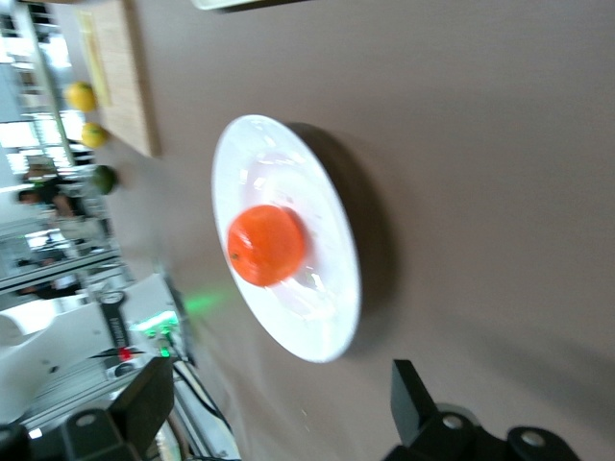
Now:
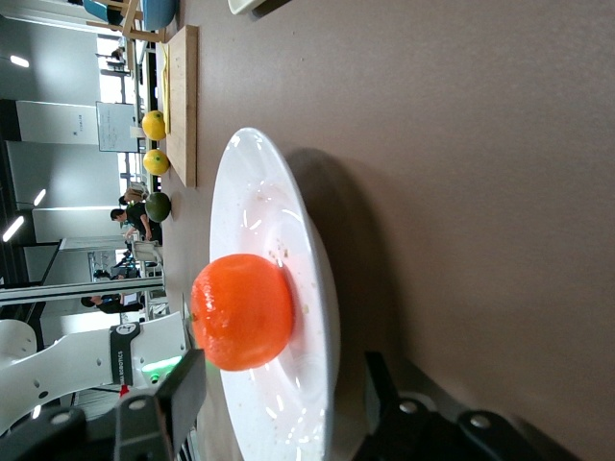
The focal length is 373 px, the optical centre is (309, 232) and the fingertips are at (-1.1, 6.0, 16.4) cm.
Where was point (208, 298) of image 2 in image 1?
[245, 239]
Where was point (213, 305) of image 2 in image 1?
[252, 243]
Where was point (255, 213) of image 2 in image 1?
[256, 174]
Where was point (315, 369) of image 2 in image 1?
[330, 270]
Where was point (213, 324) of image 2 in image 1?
[255, 256]
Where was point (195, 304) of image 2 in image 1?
[234, 246]
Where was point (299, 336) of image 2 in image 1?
[310, 255]
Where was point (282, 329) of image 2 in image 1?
[298, 252]
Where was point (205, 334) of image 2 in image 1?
[247, 265]
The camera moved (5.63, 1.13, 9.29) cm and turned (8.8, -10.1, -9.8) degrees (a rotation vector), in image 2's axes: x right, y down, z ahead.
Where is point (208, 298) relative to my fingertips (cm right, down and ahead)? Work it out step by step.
Same point in image 1: (245, 239)
Lens distortion: small
With the camera's turn undone = (245, 239) rotated by (-8.8, 10.1, 9.8) degrees = (306, 291)
Shift in x = 306 − 208 = 98 px
Pixels from centre = 306 − 309 = -3 px
Depth = (focal length × move right − pixels from centre × move ahead) / shift = (373 × 5.63 − (-3) × 9.29) / 98 = (2099.99 − (-27.87)) / 98 = 2127.86 / 98 = 21.7 cm
Right of the camera = (x − centre x) × depth / focal length = (208 − 309) × 21.7 / 373 = -5.9 cm
Down from the camera = (y − centre y) × depth / focal length = (298 − 232) × 21.7 / 373 = 3.8 cm
Offset = (right, down, depth) − fingertips = (-5.9, 3.8, 21.7) − (-1.1, 6.0, 16.4) = (-4.8, -2.2, 5.3) cm
Between the fingers? no
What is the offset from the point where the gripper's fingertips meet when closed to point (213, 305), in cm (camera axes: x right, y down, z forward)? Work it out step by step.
Same point in image 1: (252, 243)
Lens distortion: small
With the camera's turn undone = (252, 243) rotated by (-8.8, 10.1, 9.8) degrees = (312, 296)
Shift in x = 312 − 213 = 99 px
Pixels from centre = 312 − 309 = 3 px
Depth = (focal length × move right − pixels from centre × move ahead) / shift = (373 × 5.63 − 3 × 9.29) / 99 = (2099.99 − 27.87) / 99 = 2072.12 / 99 = 20.9 cm
Right of the camera = (x − centre x) × depth / focal length = (213 − 309) × 20.9 / 373 = -5.4 cm
Down from the camera = (y − centre y) × depth / focal length = (305 − 232) × 20.9 / 373 = 4.1 cm
Offset = (right, down, depth) − fingertips = (-5.4, 4.1, 20.9) − (-1.1, 6.0, 16.4) = (-4.3, -1.9, 4.5) cm
Between the fingers? no
